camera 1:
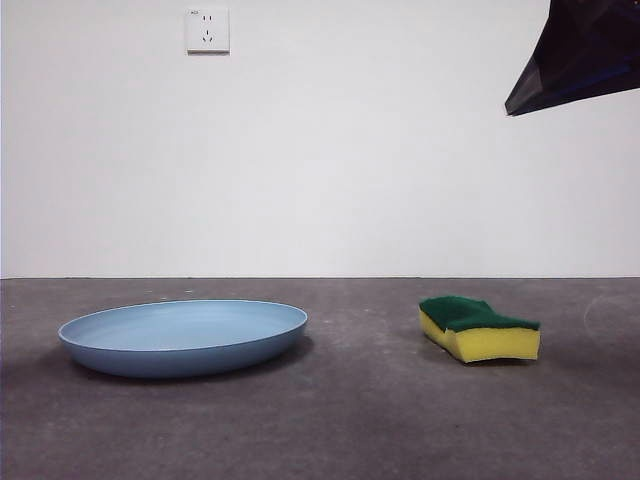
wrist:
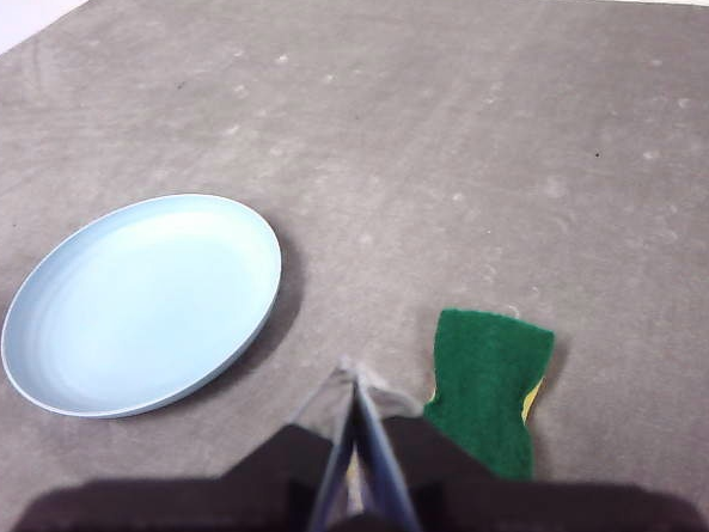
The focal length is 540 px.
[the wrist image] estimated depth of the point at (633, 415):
303 mm
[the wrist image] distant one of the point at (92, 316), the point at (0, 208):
the point at (0, 208)
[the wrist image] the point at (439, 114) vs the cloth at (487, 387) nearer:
the cloth at (487, 387)
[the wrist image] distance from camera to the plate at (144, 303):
408 mm
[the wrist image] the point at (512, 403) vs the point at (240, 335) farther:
the point at (240, 335)
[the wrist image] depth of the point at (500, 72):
562 mm
